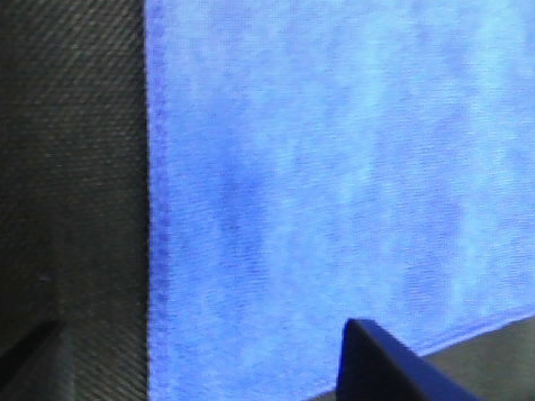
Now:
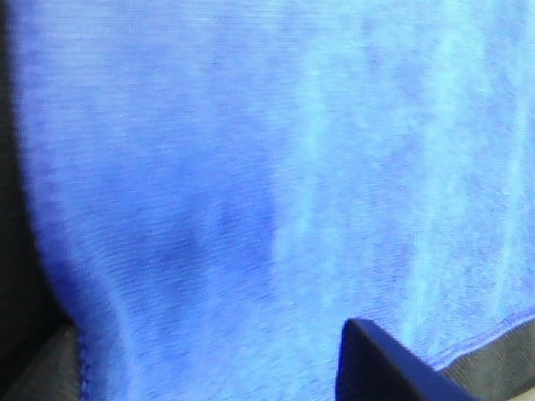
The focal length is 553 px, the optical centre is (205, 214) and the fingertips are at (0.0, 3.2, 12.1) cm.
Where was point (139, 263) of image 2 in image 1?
[230, 186]
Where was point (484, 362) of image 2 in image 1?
[534, 335]
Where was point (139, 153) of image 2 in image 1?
[231, 95]
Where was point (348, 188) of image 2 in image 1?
[402, 147]
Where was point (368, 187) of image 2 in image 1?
[419, 148]
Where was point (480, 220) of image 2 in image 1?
[526, 194]
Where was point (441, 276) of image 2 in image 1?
[490, 244]
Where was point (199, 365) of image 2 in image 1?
[277, 284]
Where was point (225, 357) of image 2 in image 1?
[298, 282]
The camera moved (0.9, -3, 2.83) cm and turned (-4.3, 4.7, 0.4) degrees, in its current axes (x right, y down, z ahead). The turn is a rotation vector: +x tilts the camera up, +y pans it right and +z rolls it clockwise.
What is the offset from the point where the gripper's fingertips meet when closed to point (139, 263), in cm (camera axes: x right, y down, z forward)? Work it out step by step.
Same point in image 1: (230, 186)
Lens distortion: small
Corrected for the turn = (230, 186) rotated by (4.3, -4.7, -0.4) degrees = (184, 144)
Disparity in y = 144 - 263 = -119 px
Pixels from centre = 144 - 214 = -70 px
Depth = (focal length * move down - pixels from centre * move ahead) / disparity = (553 * (-3) - (-70) * 2.83) / (-119) = (-1659 - (-198.1)) / (-119) = -1460.9 / (-119) = 12.3 cm
Right of the camera = (x - centre x) * depth / focal length = (139 - 205) * 12.3 / 553 = -1.5 cm
Down from the camera = (y - centre y) * depth / focal length = (263 - 214) * 12.3 / 553 = 1.1 cm
From the fingertips = (right, down, depth) - fingertips = (-1.5, 1.1, 12.3) - (0.0, 3.2, 12.1) = (-1.5, -2.1, 0.2) cm
Would closing now pinch that exact spot? no
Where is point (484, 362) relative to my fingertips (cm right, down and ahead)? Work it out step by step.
Same point in image 1: (534, 335)
Lens distortion: small
Corrected for the turn = (534, 335) rotated by (4.3, -4.7, -0.4) degrees = (472, 286)
Disparity in y = 286 - 362 = -76 px
Pixels from centre = 286 - 214 = 72 px
Depth = (focal length * move down - pixels from centre * move ahead) / disparity = (553 * (-3) - 72 * 2.83) / (-76) = (-1659 - 203.76) / (-76) = -1862.76 / (-76) = 24.5 cm
Right of the camera ~ 12.2 cm
Down from the camera ~ 6.5 cm
From the fingertips = (right, down, depth) - fingertips = (12.2, 6.5, 24.5) - (0.0, 3.2, 12.1) = (12.2, 3.3, 12.4) cm
Would closing now pinch that exact spot? no
